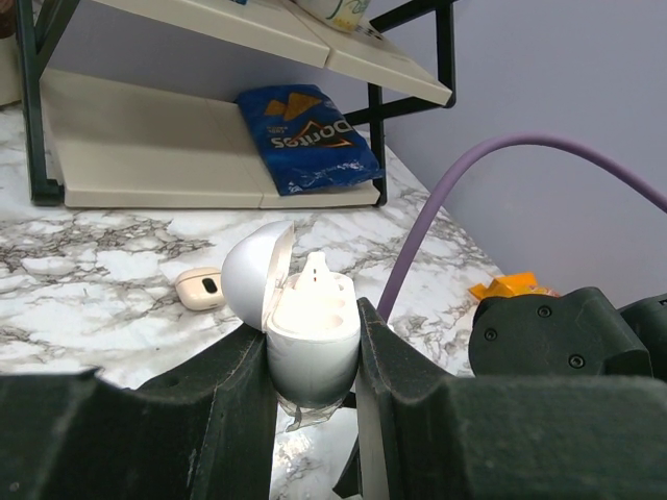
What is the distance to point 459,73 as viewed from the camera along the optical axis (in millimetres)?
878

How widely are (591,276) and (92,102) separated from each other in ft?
2.740

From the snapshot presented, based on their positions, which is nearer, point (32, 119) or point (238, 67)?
point (32, 119)

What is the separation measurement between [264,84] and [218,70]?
0.095m

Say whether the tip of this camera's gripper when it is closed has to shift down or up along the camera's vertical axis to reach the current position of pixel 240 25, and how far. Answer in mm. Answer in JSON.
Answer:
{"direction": "up", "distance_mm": 228}

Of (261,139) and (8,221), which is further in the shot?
(261,139)

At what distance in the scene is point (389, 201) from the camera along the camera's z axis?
0.781 metres

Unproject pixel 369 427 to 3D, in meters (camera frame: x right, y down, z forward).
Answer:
(0.007, 0.035, 0.083)

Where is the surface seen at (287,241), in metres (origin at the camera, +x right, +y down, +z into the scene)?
(-0.015, -0.004, 0.122)

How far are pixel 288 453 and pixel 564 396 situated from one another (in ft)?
1.195

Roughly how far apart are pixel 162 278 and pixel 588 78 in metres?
0.753

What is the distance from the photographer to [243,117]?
27.00 inches

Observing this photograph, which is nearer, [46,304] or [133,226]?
[46,304]

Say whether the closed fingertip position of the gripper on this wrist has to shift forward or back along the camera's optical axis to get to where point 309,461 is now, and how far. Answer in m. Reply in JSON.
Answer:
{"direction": "forward", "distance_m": 0.208}

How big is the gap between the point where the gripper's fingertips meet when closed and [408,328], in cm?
41.9

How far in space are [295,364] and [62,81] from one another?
23.80 inches

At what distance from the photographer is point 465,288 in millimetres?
691

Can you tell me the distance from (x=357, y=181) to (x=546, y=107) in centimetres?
41.2

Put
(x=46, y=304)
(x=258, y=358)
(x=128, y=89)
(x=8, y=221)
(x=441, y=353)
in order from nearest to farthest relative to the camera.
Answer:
(x=258, y=358), (x=46, y=304), (x=8, y=221), (x=441, y=353), (x=128, y=89)

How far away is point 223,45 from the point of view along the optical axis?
2.116 feet

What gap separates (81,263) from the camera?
38.7 cm

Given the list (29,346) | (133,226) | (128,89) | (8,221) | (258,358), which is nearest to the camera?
(258,358)

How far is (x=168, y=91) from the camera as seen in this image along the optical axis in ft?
2.091

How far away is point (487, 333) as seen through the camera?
0.657 feet

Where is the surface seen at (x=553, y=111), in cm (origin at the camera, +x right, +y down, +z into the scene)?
(40.1, -26.4, 74.5)

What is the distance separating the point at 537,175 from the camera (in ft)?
2.557

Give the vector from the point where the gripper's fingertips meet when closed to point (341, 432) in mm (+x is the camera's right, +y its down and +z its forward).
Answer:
(11, 152, 242)
